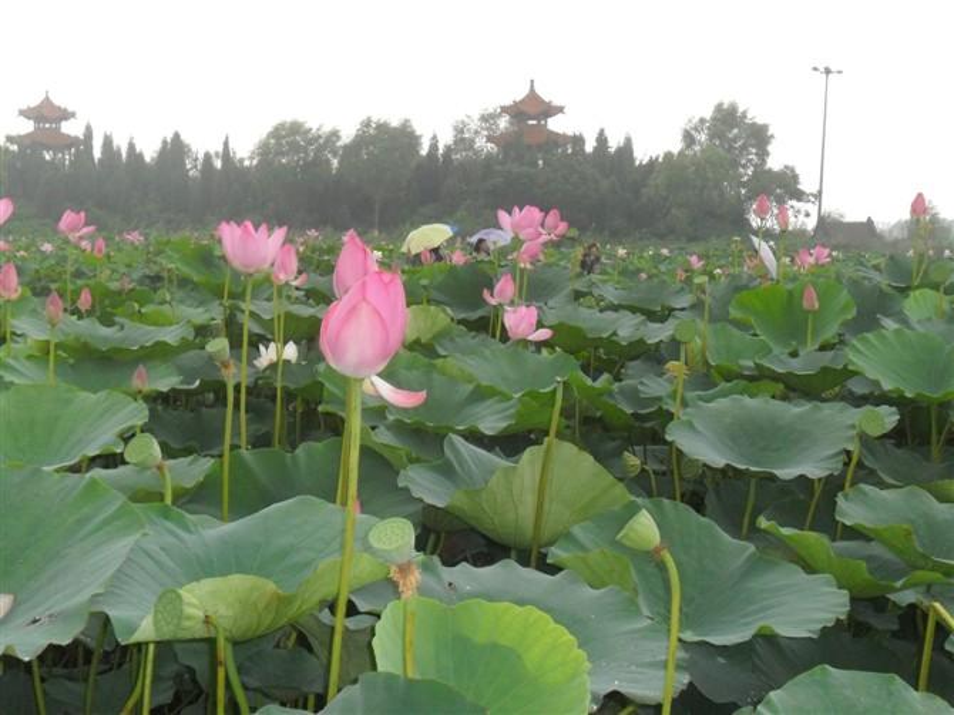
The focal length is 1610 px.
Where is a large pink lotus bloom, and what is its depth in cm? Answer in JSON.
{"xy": [369, 333], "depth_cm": 219.3}
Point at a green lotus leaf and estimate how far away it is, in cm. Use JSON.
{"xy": [706, 576], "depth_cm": 226.7}
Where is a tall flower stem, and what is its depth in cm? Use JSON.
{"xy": [348, 526], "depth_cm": 218.4}
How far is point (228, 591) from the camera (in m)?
2.187
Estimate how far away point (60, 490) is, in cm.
223.4
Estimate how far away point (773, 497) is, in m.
2.365
